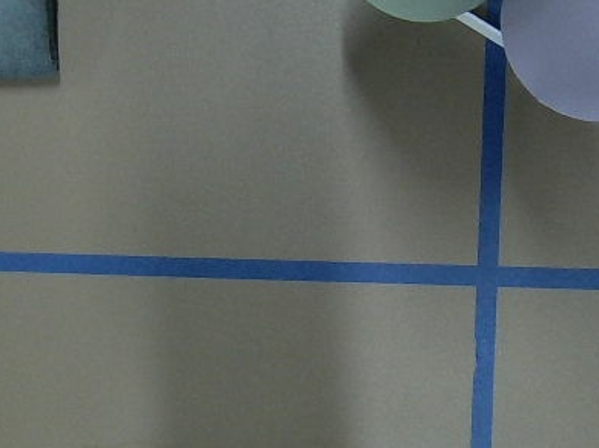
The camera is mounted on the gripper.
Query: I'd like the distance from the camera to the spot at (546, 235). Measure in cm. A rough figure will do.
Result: Roughly 33 cm.
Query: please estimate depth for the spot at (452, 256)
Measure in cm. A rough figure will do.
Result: Looks like 34 cm.
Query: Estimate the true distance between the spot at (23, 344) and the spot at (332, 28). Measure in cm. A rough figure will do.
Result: Approximately 22 cm.
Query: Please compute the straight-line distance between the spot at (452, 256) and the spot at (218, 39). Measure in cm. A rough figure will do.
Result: About 16 cm apart.
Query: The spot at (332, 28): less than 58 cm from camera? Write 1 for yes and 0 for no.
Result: 1
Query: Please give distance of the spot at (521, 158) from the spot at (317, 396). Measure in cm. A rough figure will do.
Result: Estimated: 15 cm.
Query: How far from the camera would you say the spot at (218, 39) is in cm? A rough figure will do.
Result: Roughly 36 cm.
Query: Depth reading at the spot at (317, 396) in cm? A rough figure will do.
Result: Depth: 35 cm.
